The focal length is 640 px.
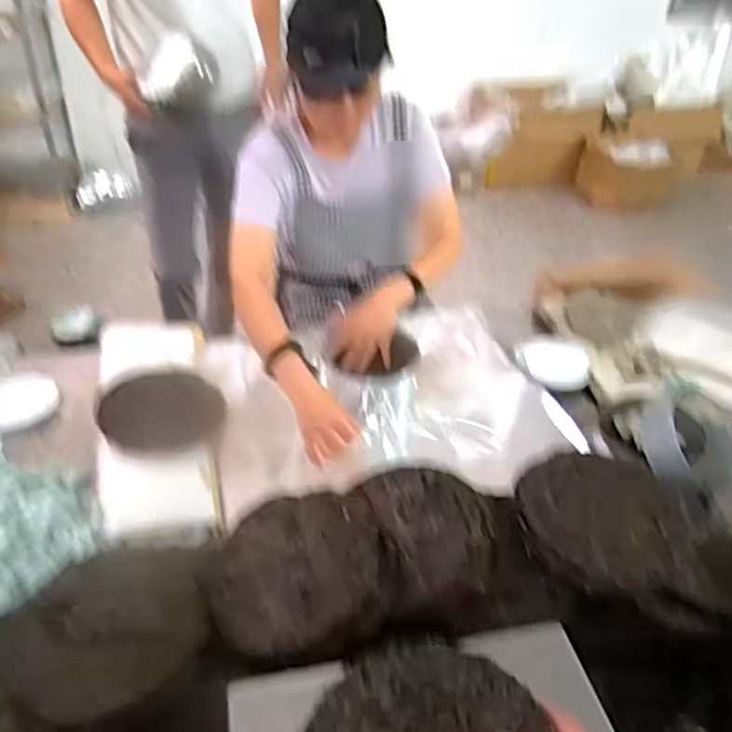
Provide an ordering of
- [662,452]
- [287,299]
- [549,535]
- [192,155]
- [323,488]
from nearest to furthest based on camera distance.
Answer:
[549,535], [323,488], [662,452], [287,299], [192,155]

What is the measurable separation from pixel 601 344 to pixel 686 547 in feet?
2.149

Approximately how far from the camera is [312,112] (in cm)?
109.3

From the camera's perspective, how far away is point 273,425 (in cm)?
122.6

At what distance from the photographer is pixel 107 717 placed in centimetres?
63.6

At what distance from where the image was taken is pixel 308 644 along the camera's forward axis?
686 mm

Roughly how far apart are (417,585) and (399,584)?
20 mm

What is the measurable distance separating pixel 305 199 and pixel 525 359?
1.789 feet

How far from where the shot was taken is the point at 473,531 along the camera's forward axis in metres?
0.742

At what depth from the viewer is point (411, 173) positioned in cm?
128.1

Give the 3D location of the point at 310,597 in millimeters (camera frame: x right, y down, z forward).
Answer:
(-62, 258, 716)

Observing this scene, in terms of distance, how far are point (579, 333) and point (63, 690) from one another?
3.645 ft

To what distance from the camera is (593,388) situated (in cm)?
125.9

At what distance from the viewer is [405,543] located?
2.496 ft

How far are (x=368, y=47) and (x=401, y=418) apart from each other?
620 millimetres

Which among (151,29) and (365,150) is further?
(151,29)

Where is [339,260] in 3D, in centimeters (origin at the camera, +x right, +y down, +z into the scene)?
(-5.6, -22.1, 134.6)

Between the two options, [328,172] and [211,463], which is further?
[328,172]

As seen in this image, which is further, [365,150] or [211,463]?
[365,150]

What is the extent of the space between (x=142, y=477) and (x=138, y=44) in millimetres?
1147

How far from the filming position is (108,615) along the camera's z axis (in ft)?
2.307

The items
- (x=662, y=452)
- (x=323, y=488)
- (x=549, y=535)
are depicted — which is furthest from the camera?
(x=662, y=452)

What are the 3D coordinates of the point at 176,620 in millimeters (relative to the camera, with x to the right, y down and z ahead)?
(-209, 281, 709)
